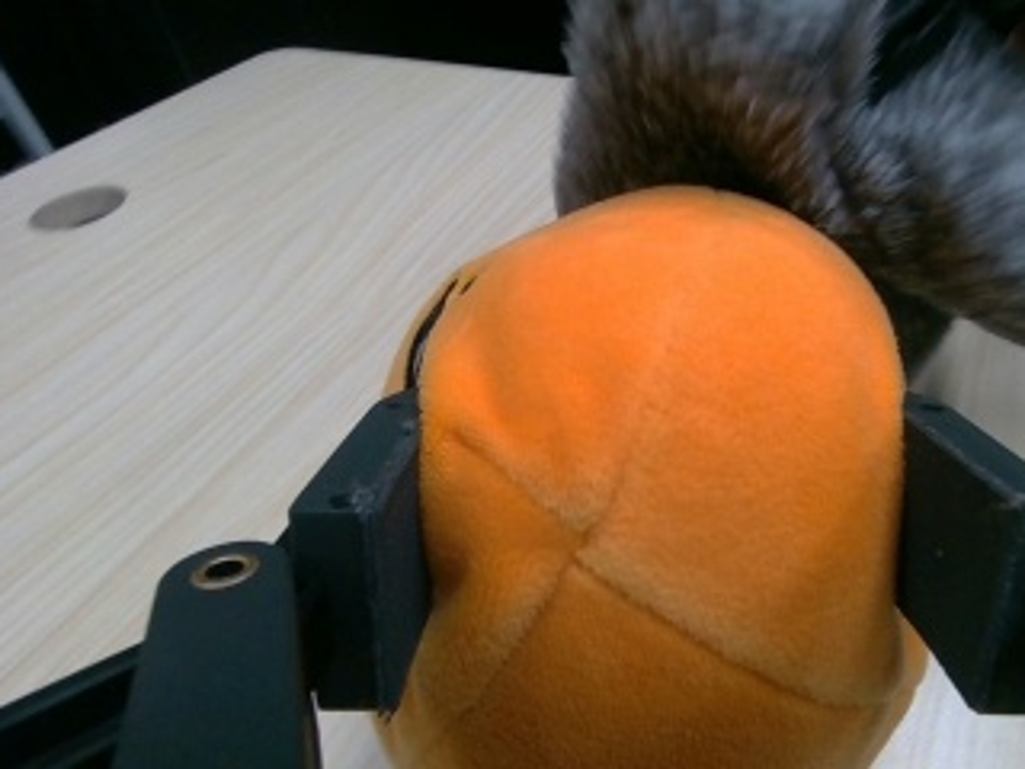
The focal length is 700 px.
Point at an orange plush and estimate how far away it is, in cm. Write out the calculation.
Position in the image: (655, 360)
Edge pixels: (421, 479), (901, 479)
Span in the image = 901 - 421 = 480 px
Actual span ~ 6.1 cm
Depth = focal length * actual span / span in the image = 700 * 6.1 / 480 = 8.9 cm
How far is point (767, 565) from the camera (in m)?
0.081
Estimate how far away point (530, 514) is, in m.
0.082
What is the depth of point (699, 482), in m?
0.082
